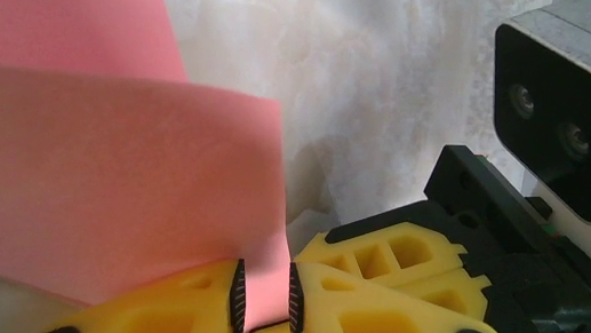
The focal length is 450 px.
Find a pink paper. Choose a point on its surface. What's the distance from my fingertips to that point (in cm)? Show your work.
Where the fingertips would meet: at (268, 282), depth ≈ 9.4 cm
Pink paper: at (80, 188), depth ≈ 8.0 cm
Ahead = object depth - fingertip depth = 8.0 - 9.4 = -1.4 cm
Right of the fingertips ≈ -3.4 cm
Down from the fingertips ≈ -2.2 cm
Total distance = √(ahead² + right² + down²) = √((-1.4)² + (-3.4)² + (-2.2)²) = 4.3 cm
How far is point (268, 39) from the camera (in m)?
0.124
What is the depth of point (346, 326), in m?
0.069
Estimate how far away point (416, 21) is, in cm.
21.2
